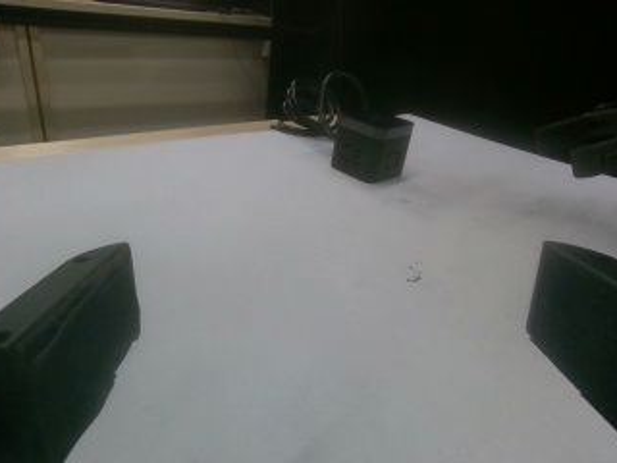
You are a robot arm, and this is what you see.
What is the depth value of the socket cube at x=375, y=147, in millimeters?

Approximately 403 millimeters

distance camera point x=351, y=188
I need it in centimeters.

Approximately 40.3 centimeters

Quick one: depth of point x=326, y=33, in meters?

Approximately 1.194 meters

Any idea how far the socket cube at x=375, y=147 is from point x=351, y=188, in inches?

Approximately 1.7 inches

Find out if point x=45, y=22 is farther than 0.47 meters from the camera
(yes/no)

Yes

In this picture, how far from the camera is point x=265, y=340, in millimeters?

Approximately 210 millimeters

